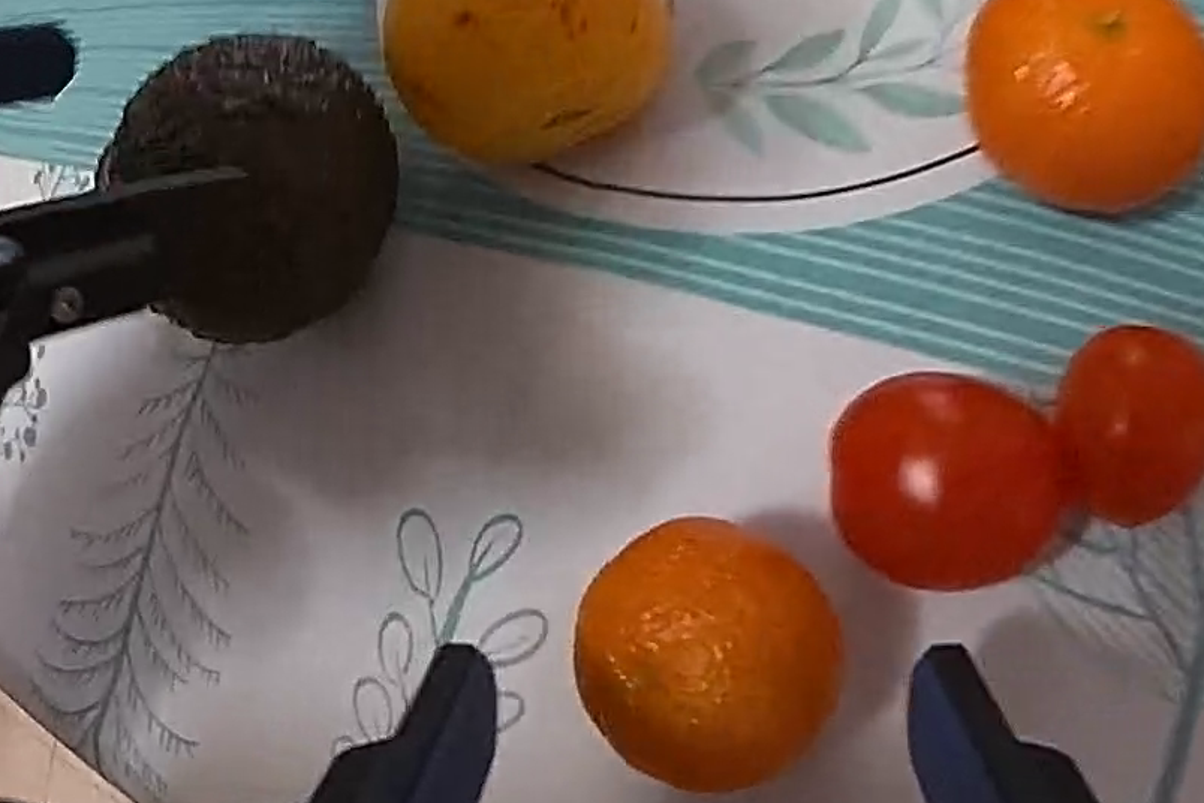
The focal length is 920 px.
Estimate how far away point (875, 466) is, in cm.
12.8
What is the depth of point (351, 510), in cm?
17.4
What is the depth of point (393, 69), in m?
0.153
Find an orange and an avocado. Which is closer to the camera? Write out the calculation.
Orange: pixel (701, 634), depth ≈ 12.1 cm
Avocado: pixel (286, 113), depth ≈ 14.2 cm
Depths: 12.1 < 14.2
Answer: orange
